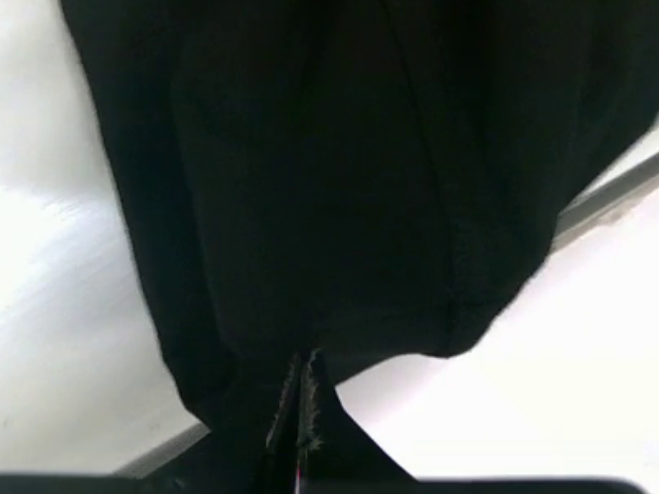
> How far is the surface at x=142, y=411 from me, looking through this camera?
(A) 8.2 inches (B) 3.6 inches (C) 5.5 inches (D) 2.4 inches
(A) 8.2 inches
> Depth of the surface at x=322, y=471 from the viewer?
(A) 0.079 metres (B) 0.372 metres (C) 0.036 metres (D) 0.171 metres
(A) 0.079 metres
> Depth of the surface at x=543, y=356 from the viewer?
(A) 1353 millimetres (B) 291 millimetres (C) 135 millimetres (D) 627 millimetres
(B) 291 millimetres
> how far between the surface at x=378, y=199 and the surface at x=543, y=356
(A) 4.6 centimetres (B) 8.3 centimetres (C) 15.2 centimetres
(C) 15.2 centimetres
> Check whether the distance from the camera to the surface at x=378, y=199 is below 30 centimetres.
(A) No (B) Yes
(B) Yes
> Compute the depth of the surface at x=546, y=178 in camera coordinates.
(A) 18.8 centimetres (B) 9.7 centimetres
(A) 18.8 centimetres
